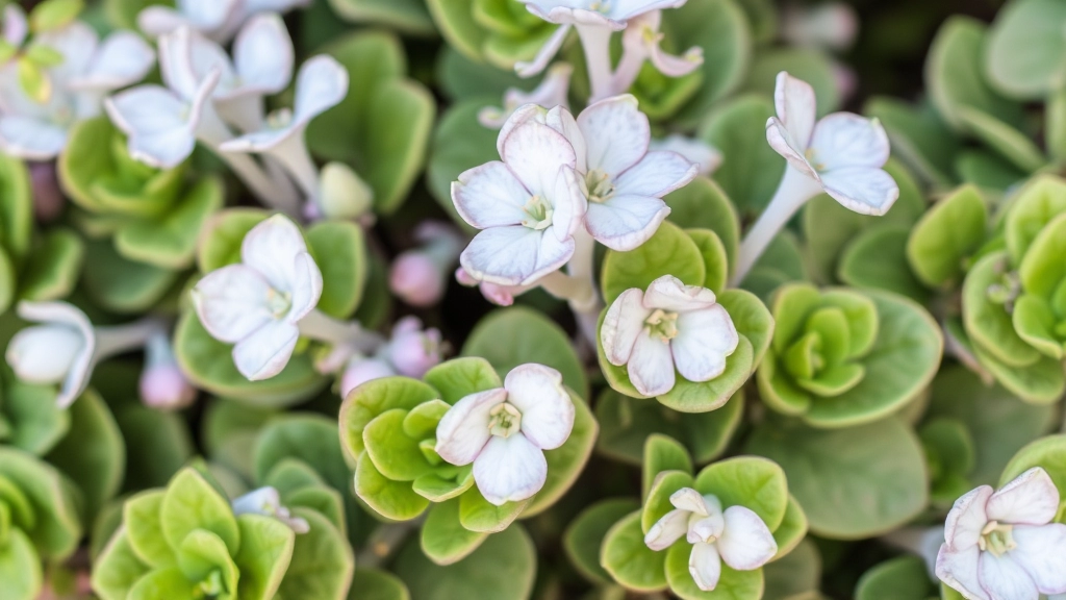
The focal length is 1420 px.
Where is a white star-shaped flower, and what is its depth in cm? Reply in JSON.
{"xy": [521, 207], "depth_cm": 13.3}
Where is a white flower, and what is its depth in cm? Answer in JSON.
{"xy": [617, 169], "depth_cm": 13.6}
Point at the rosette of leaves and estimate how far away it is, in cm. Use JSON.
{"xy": [426, 475], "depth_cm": 13.7}
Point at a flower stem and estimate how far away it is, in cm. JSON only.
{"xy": [773, 218], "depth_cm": 14.8}
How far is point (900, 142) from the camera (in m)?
0.173
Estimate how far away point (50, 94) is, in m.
0.163
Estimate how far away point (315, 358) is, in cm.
15.4
